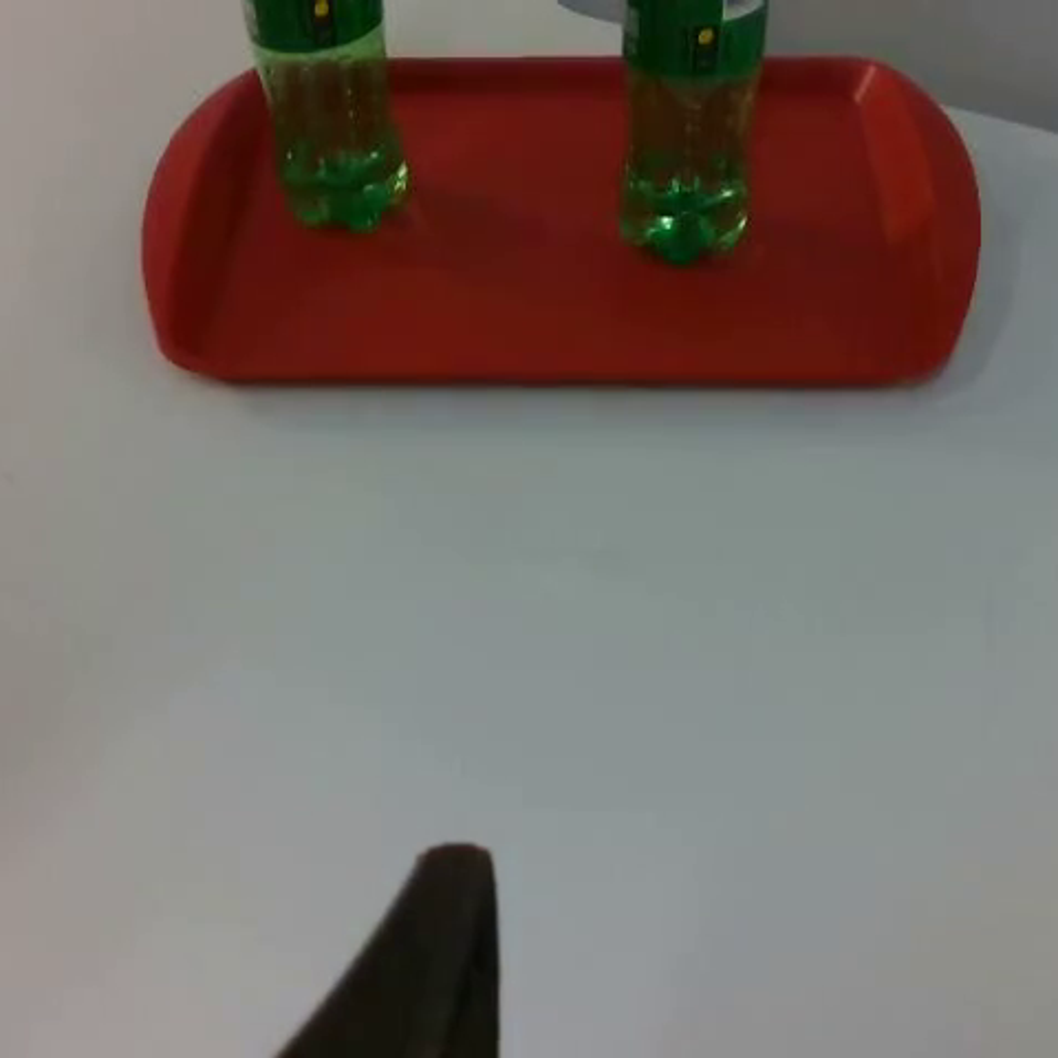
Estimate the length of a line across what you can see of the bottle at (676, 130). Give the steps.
Real span: about 5.2 cm
Edge pixels: (631, 130), (748, 132)
Span in pixels = sqrt((748 - 631)^2 + (132 - 130)^2) = 117 px
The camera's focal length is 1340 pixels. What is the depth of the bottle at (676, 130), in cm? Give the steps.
Depth = focal length * real span / span in pixels = 1340 * 5.2 / 117 = 59.6 cm
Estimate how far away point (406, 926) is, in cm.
9.8
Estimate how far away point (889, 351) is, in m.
0.596
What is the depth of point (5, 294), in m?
0.640
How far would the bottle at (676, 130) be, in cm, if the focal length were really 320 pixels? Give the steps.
Depth = focal length * real span / span in pixels = 320 * 5.2 / 117 = 14.2 cm
